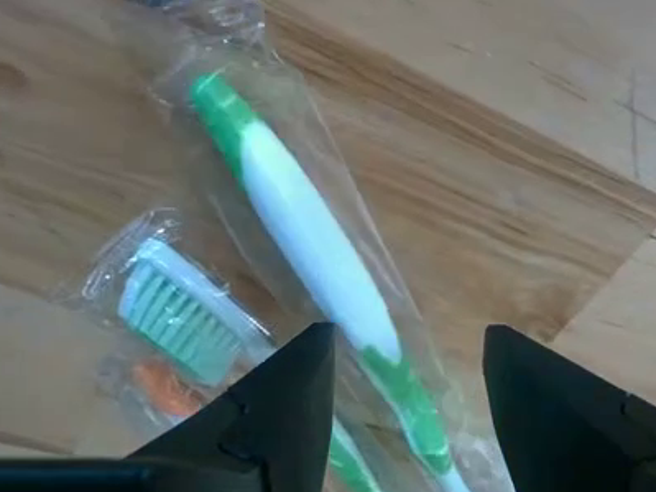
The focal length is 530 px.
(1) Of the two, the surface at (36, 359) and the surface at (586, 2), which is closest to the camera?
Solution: The surface at (586, 2).
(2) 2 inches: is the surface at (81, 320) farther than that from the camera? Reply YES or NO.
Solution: YES.
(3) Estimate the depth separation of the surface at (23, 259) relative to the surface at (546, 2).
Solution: Approx. 1.1 inches.
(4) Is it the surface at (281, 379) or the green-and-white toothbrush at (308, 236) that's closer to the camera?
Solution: The surface at (281, 379).
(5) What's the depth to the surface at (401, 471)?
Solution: Approx. 5.6 inches.
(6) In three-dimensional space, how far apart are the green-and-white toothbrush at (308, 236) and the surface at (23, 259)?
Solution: Approx. 2.2 inches.
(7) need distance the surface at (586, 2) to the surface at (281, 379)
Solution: Approx. 2.8 inches.
